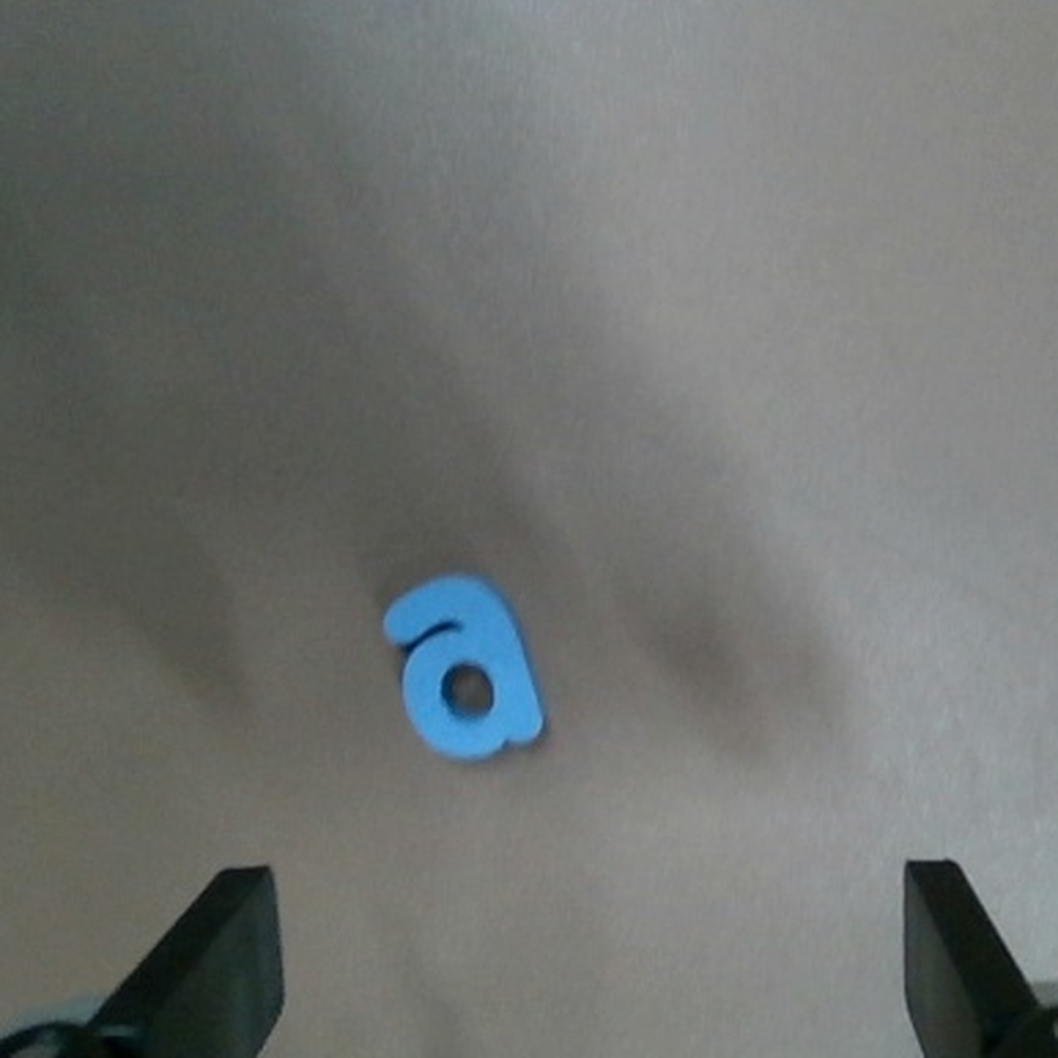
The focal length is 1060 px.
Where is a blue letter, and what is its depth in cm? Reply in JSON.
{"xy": [453, 623], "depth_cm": 19.6}
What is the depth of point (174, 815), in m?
0.200
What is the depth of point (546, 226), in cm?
20.2
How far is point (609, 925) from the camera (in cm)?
20.4
